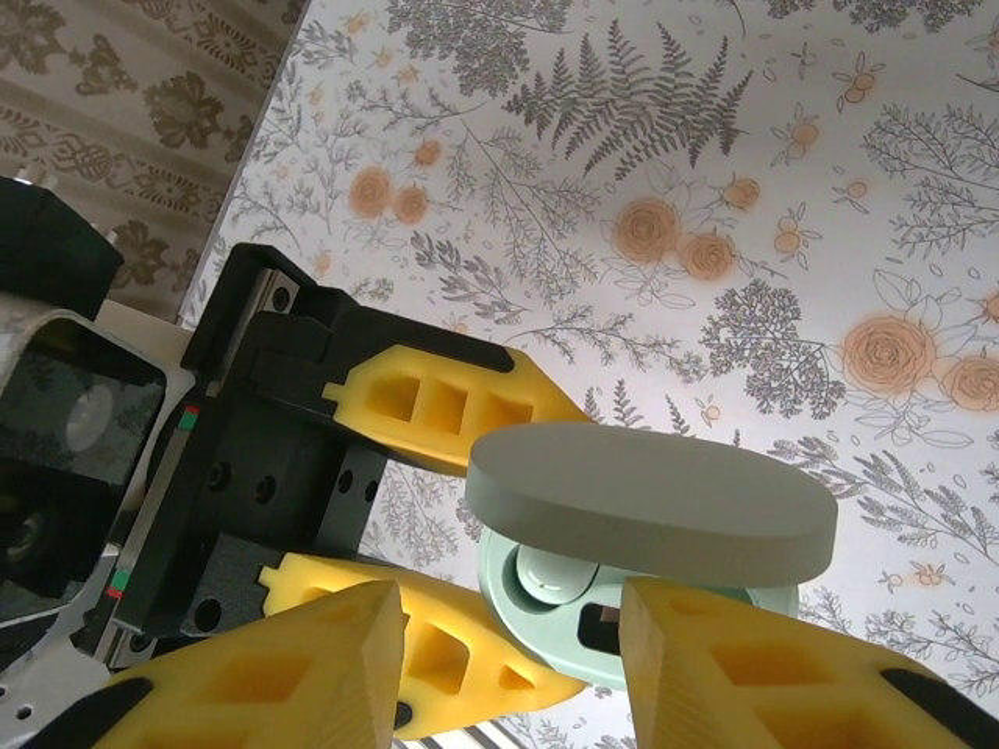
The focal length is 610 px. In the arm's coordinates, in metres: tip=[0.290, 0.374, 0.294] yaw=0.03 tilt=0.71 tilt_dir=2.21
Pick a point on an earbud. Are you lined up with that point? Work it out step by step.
Earbud: pixel (553, 578)
Spot straight below the gripper: (560, 579)
Offset right in the picture ≈ -0.001 m
Offset up in the picture ≈ 0.000 m
Picture right, in the arm's axes = (cos(yaw), sin(yaw)) = (cos(0.03), sin(0.03)) = (1.000, 0.030)
Picture up, in the arm's axes = (-sin(yaw), cos(yaw)) = (-0.030, 1.000)
Move = offset right * picture right + offset up * picture up = -0.001 * (1.000, 0.030) + 0.000 * (-0.030, 1.000) = (-0.001, 0.000) m
Target = tip + move = (0.290, 0.374) + (-0.001, 0.000) = (0.289, 0.374) m
Distance to move = sqrt((-0.001)^2 + 0.000^2) = 0.001 m
Lined up (within 0.02 m)? 0.001 < 0.02, so yes
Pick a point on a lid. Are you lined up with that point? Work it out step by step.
Lid: pixel (650, 503)
Spot straight below the gripper: (560, 579)
Offset right in the picture ≈ 0.021 m
Offset up in the picture ≈ 0.015 m
Picture right, in the arm's axes = (cos(yaw), sin(yaw)) = (cos(0.03), sin(0.03)) = (1.000, 0.030)
Picture up, in the arm's axes = (-sin(yaw), cos(yaw)) = (-0.030, 1.000)
Move = offset right * picture right + offset up * picture up = 0.021 * (1.000, 0.030) + 0.015 * (-0.030, 1.000) = (0.021, 0.016) m
Target = tip + move = (0.290, 0.374) + (0.021, 0.016) = (0.311, 0.390) m
Distance to move = sqrt(0.021^2 + 0.016^2) = 0.026 m
Lined up (within 0.02 m)? 0.026 >= 0.02, so no
